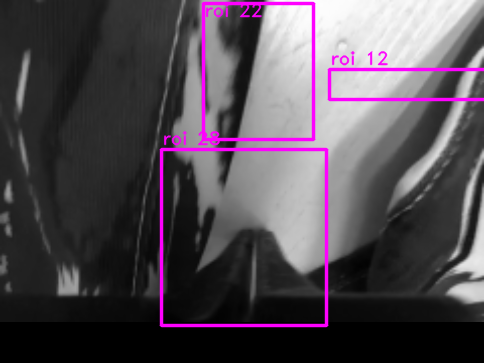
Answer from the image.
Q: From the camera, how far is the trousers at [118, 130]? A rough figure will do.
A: 4 inches.
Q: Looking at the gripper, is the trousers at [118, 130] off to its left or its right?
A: Left.
